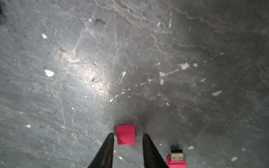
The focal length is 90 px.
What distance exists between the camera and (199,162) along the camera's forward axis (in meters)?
0.11

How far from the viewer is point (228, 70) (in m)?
0.07

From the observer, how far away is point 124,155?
11.4cm

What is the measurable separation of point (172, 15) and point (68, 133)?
14.4cm

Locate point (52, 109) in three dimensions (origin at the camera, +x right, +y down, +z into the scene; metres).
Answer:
(-0.079, 0.025, 0.097)

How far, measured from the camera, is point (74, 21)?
2.71 inches

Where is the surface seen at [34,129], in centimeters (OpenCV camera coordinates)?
(-11.0, 4.9, 10.8)

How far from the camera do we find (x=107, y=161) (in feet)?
0.22

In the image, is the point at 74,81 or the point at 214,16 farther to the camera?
the point at 74,81

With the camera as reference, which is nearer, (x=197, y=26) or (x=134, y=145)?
(x=197, y=26)

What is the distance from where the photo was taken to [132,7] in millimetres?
64

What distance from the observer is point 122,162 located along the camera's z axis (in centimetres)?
11.9

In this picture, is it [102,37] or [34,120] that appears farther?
[34,120]

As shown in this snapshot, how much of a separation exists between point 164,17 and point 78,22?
0.06 meters

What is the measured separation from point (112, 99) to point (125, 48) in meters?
0.04

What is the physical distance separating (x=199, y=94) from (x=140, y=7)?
0.08 m

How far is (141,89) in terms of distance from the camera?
0.276 feet
